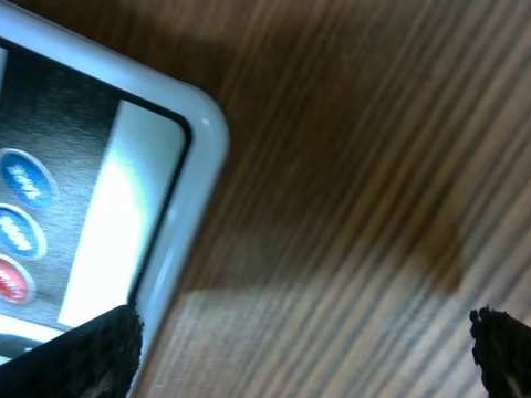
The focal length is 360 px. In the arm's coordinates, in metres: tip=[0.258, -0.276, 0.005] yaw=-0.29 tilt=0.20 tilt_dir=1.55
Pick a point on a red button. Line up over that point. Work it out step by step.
Red button: at (3, 272)
Where the gripper would land: (315, 296)
Offset right in the picture: about -0.077 m
Offset up in the picture: about 0.016 m
Picture right, in the arm's axes = (cos(yaw), sin(yaw)) = (cos(-0.29), sin(-0.29)) = (0.958, -0.286)
Picture up, in the arm's axes = (-sin(yaw), cos(yaw)) = (0.286, 0.958)
Move = offset right * picture right + offset up * picture up = -0.077 * (0.958, -0.286) + 0.016 * (0.286, 0.958) = (-0.069, 0.037) m
Goal = tip + move = (0.258, -0.276) + (-0.069, 0.037) = (0.189, -0.239) m
Length of the move = sqrt((-0.069)^2 + 0.037^2) = 0.078 m
Lined up to begin with (within 0.02 m)? 0.078 >= 0.02, so no
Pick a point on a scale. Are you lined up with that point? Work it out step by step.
Scale: at (95, 136)
Where the gripper would land: (315, 296)
Offset right in the picture: about -0.048 m
Offset up in the picture: about 0.050 m
Picture right, in the arm's axes = (cos(yaw), sin(yaw)) = (cos(-0.29), sin(-0.29)) = (0.958, -0.286)
Picture up, in the arm's axes = (-sin(yaw), cos(yaw)) = (0.286, 0.958)
Move = offset right * picture right + offset up * picture up = -0.048 * (0.958, -0.286) + 0.050 * (0.286, 0.958) = (-0.032, 0.062) m
Goal = tip + move = (0.258, -0.276) + (-0.032, 0.062) = (0.226, -0.214) m
Length of the move = sqrt((-0.032)^2 + 0.062^2) = 0.070 m
Lined up (within 0.02 m)? 0.070 >= 0.02, so no
